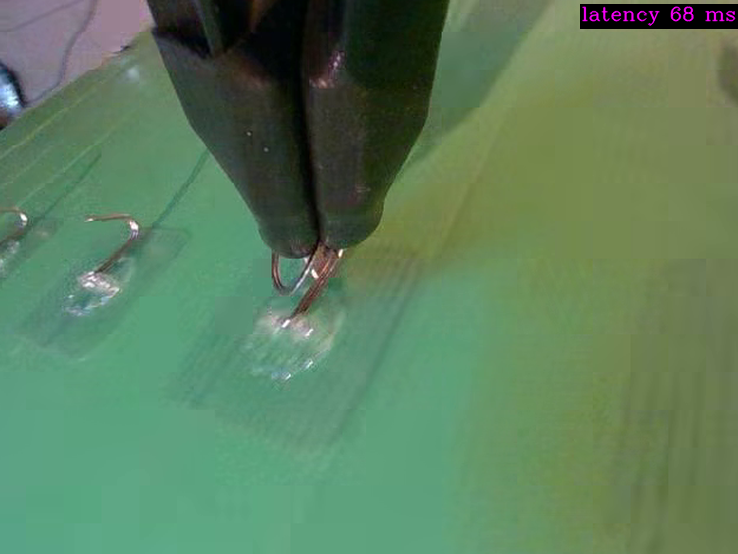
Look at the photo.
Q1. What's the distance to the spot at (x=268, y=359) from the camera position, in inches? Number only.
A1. 4.2

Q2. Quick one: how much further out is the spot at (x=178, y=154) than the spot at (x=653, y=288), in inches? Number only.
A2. 4.9

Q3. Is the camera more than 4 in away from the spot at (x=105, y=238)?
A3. yes

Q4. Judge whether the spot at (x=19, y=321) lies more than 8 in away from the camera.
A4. no

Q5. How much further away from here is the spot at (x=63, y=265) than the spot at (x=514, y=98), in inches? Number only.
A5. 1.5

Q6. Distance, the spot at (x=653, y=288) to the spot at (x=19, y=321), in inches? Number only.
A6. 7.3

